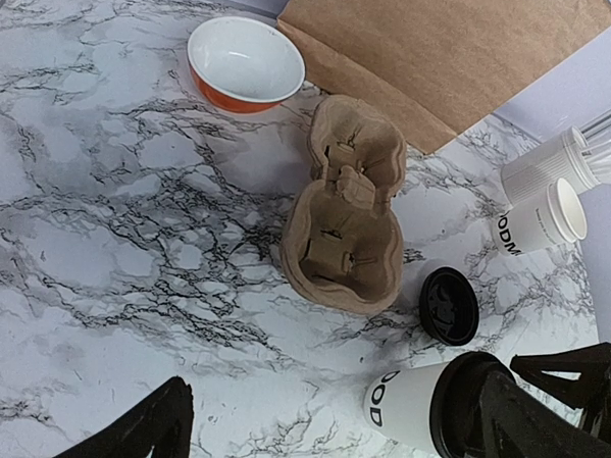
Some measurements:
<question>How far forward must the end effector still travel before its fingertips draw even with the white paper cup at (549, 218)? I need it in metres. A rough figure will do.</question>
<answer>That'd be 0.29 metres.</answer>
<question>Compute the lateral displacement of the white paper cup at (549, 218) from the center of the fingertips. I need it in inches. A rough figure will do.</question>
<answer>Just about 11 inches to the right.</answer>
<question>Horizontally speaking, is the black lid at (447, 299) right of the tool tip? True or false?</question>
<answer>True</answer>
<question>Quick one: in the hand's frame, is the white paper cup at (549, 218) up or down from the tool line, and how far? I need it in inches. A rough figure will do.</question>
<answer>The gripper should go 3 inches down.</answer>
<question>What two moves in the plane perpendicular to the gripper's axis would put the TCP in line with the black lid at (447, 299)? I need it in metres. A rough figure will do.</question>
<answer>It's 0.13 metres to the right and 0.15 metres down.</answer>
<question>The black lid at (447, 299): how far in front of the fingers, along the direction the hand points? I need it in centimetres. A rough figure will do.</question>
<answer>The black lid at (447, 299): 24 centimetres.</answer>
